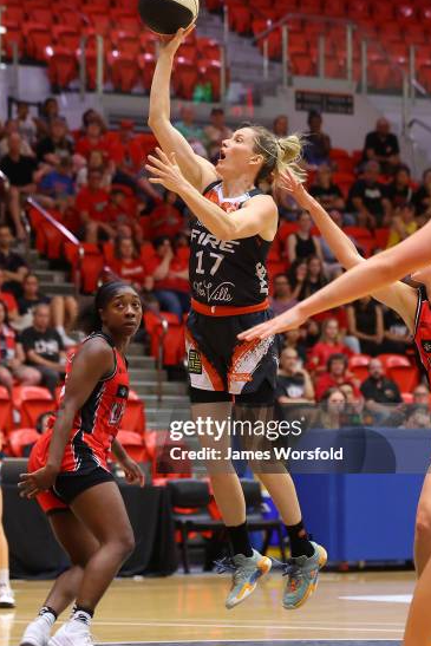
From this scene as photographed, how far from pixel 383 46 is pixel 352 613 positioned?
45.2 ft

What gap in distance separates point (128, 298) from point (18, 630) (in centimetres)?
286

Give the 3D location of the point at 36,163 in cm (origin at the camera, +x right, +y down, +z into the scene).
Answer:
(-244, -216, 1833)

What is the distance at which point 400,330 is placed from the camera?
61.2ft

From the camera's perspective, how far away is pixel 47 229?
1822 centimetres

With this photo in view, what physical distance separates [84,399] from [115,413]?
267 mm

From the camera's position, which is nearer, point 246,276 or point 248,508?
point 246,276

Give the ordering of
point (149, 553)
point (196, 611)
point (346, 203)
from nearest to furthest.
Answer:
point (196, 611)
point (149, 553)
point (346, 203)

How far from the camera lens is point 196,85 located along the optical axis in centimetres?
2098

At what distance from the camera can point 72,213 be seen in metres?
18.3

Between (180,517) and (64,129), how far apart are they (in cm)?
681

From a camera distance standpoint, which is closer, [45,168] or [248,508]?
[248,508]

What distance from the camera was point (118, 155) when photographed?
19752mm

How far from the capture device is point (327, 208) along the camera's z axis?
19842mm

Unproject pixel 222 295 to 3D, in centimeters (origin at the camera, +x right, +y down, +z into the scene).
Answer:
(4, -14, 692)

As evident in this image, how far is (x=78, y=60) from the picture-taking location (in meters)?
20.6

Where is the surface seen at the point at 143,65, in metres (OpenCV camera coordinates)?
(-1.11, -3.98, 20.89)

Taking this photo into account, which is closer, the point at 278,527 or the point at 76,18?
the point at 278,527

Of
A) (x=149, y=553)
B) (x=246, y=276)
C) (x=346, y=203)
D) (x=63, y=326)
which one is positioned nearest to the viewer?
(x=246, y=276)

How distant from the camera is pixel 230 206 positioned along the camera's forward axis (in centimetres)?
700

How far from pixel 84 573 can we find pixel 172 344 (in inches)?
405

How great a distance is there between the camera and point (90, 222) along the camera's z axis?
17.9 metres

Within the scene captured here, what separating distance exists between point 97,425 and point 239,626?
2.70m
